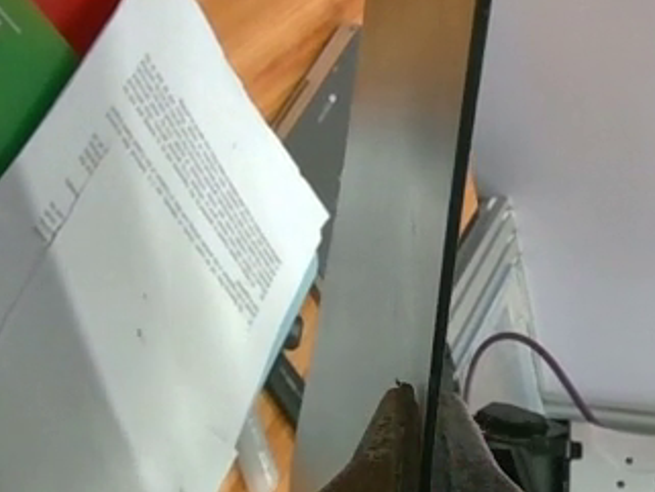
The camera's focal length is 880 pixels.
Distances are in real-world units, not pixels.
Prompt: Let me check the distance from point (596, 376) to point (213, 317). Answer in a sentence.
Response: It comes to 0.671m.

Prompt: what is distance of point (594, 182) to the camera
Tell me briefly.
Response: 0.868m.

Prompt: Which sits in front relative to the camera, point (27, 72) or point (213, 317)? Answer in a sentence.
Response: Point (27, 72) is closest.

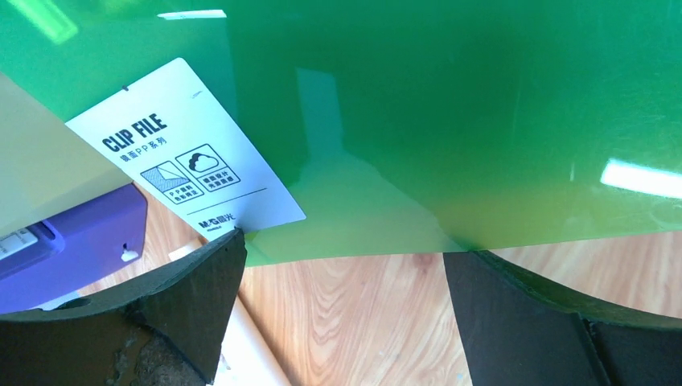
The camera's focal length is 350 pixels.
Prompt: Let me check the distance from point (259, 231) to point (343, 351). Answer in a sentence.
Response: It comes to 0.164m.

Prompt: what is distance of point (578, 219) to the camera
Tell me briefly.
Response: 0.105m.

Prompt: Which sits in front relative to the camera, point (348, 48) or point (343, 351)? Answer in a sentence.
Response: Point (348, 48) is closest.

